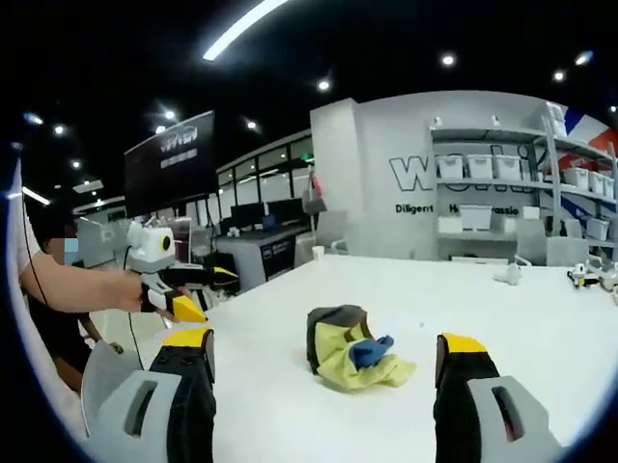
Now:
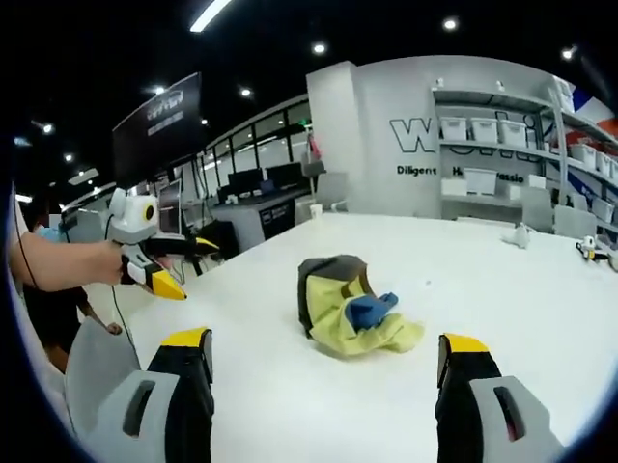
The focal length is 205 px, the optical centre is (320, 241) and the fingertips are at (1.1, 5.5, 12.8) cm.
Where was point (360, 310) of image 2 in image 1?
[361, 352]
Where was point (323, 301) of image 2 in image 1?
[329, 344]
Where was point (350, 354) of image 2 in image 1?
[351, 388]
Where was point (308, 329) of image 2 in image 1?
[315, 367]
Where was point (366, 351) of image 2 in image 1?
[366, 386]
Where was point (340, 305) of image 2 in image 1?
[344, 348]
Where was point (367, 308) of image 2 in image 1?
[367, 351]
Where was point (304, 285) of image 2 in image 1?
[313, 330]
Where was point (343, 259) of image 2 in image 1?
[347, 309]
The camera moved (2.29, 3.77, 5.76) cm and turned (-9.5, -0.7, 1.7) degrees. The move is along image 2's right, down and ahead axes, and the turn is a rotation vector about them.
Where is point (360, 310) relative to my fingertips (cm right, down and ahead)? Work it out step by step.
Same point in image 1: (361, 352)
Lens distortion: too large to triangulate
Estimated depth: about 29.6 cm
Right of the camera: about 6.1 cm
Down from the camera: about 10.5 cm
Offset = (right, down, depth) - fingertips = (6.1, 10.5, 29.6) - (1.1, 5.5, 12.8) = (5.0, 5.0, 16.8) cm
Between the fingers? no
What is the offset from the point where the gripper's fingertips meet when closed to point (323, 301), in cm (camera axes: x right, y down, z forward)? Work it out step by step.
Same point in image 1: (329, 344)
Lens distortion: too large to triangulate
Estimated depth: about 35.8 cm
Right of the camera: about 0.6 cm
Down from the camera: about 10.8 cm
Offset = (right, down, depth) - fingertips = (0.6, 10.8, 35.8) - (1.1, 5.5, 12.8) = (-0.5, 5.3, 23.0) cm
Between the fingers? no
